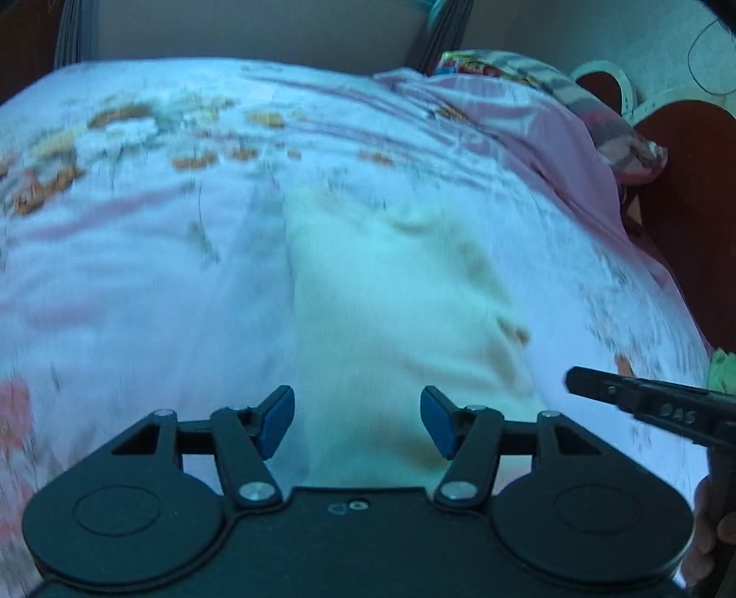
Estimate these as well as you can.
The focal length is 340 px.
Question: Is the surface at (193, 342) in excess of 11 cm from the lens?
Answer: Yes.

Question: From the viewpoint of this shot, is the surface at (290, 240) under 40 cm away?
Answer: Yes.

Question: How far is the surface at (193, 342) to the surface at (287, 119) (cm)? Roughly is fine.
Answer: 46 cm.

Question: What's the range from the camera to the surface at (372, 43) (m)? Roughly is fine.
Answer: 1.36 m.

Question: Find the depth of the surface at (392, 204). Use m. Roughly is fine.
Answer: 0.39 m.

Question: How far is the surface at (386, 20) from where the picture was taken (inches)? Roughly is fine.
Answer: 50 in.

